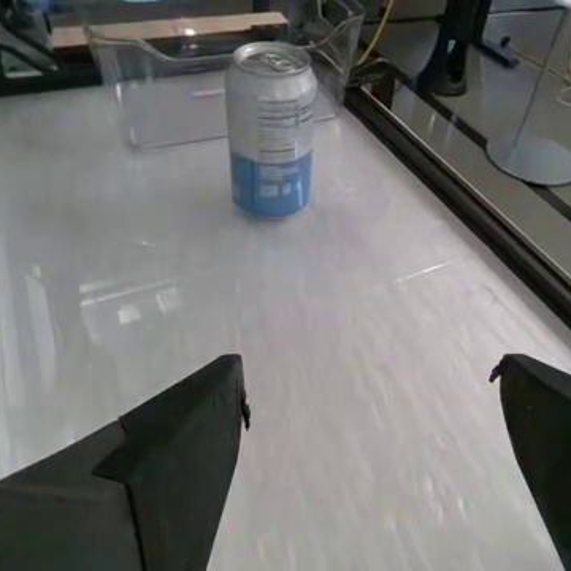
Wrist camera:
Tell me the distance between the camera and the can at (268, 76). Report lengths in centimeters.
34.7 cm
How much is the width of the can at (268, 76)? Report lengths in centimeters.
5.9 cm
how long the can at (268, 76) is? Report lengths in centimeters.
12.6 cm
